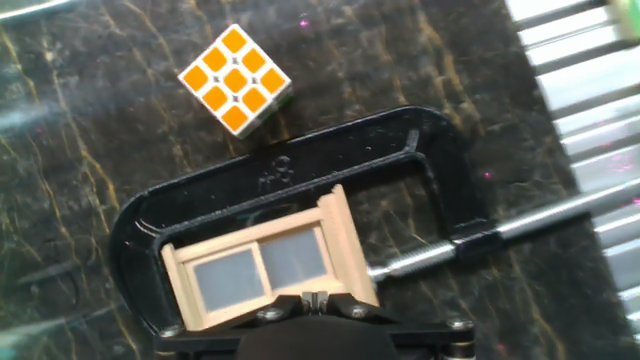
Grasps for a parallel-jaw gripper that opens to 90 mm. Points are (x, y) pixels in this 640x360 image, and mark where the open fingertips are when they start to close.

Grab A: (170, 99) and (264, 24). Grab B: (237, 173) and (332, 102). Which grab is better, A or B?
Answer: A

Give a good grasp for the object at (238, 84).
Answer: [[204, 124], [278, 52]]

